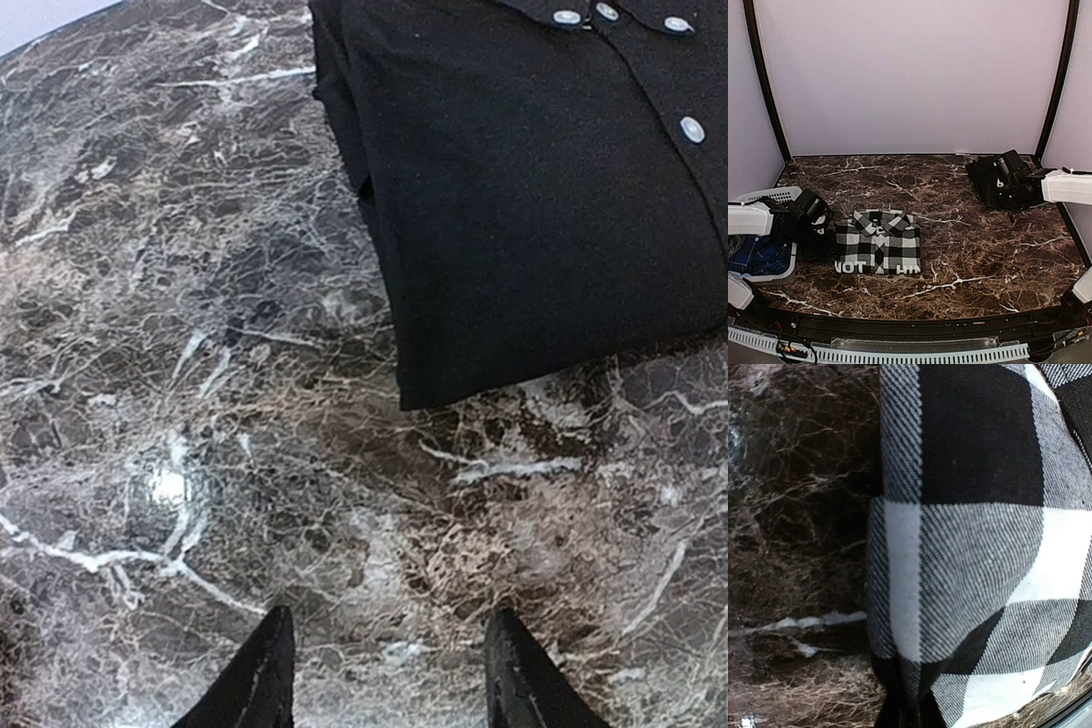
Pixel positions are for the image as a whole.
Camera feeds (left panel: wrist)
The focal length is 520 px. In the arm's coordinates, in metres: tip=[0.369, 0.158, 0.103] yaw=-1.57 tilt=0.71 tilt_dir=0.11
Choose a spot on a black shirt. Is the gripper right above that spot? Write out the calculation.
Black shirt: at (585, 197)
Spot straight below the gripper: (414, 568)
Gap right in the picture: about 0.064 m
Gap up in the picture: about 0.123 m
Picture right, in the arm's axes = (cos(yaw), sin(yaw)) = (cos(-1.57), sin(-1.57)) = (0.001, -1.000)
Picture up, in the arm's axes = (-sin(yaw), cos(yaw)) = (1.000, 0.001)
Move = gap right * picture right + gap up * picture up = 0.064 * (0.001, -1.000) + 0.123 * (1.000, 0.001) = (0.123, -0.064) m
New position = tip + move = (0.369, 0.158) + (0.123, -0.064) = (0.492, 0.094) m
Length of the move = sqrt(0.123^2 + (-0.064)^2) = 0.139 m
Lined up (within 0.02 m)? 0.139 >= 0.02, so no
